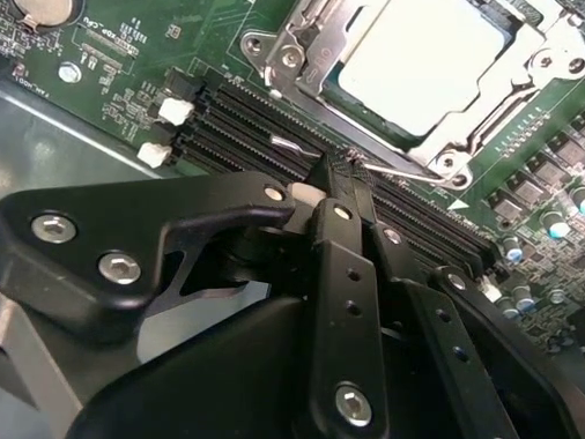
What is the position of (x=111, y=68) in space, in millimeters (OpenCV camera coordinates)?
(-66, -55, 166)

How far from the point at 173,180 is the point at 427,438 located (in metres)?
0.07

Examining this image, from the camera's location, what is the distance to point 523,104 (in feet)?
0.51

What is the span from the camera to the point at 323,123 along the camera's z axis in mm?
170

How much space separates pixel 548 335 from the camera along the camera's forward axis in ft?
0.76

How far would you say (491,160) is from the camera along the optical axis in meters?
0.17

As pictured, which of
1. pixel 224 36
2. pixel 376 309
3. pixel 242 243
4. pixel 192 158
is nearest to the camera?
pixel 376 309

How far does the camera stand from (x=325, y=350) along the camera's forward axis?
0.230ft

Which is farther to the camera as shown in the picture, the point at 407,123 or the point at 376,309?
the point at 407,123

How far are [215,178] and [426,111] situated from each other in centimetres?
8.7

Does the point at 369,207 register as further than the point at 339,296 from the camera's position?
Yes

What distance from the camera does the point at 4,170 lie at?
0.19 metres

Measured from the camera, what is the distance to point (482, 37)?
5.52 inches

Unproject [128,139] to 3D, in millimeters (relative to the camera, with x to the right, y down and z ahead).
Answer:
(-65, -32, 183)

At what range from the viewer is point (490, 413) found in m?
0.07

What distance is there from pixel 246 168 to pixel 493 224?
0.11m

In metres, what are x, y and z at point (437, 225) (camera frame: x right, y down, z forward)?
(0.061, 0.003, 0.192)

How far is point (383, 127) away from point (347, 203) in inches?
2.01

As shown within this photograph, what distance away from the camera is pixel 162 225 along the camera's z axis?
84 millimetres

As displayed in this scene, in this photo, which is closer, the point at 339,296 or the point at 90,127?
the point at 339,296

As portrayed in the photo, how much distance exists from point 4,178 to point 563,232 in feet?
0.76

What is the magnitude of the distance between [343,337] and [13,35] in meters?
0.16

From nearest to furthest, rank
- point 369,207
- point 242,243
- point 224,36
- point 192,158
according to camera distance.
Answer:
point 242,243 → point 369,207 → point 224,36 → point 192,158
